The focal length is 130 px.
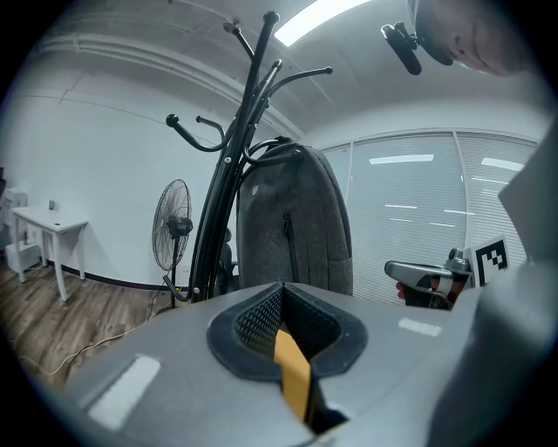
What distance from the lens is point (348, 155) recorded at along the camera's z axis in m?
1.296

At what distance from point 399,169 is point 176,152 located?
7.721 feet

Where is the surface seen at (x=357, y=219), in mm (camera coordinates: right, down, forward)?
(723, -20, 1150)

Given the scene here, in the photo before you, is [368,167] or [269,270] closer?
[269,270]

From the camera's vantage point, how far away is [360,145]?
1201 millimetres

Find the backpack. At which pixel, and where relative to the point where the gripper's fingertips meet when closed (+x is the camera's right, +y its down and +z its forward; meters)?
[292,223], offset (0.011, -0.051, 0.104)

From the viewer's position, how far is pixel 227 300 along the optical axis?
0.074m

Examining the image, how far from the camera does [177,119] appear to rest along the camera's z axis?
144 millimetres

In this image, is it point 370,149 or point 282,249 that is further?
point 370,149

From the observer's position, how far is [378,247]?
97.0 centimetres

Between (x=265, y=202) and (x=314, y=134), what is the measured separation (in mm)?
1988

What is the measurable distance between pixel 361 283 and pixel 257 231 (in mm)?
1201

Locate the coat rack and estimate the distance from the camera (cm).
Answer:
(240,140), 21.6 cm

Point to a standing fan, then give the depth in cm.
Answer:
(173, 231), 92.6 cm

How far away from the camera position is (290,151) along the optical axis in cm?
21.3

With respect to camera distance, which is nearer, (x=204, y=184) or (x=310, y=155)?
(x=310, y=155)

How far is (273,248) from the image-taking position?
0.232 m

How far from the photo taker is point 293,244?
0.211 meters

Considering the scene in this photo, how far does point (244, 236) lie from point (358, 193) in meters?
1.270

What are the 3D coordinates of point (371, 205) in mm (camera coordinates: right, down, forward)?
(835, -148, 1066)
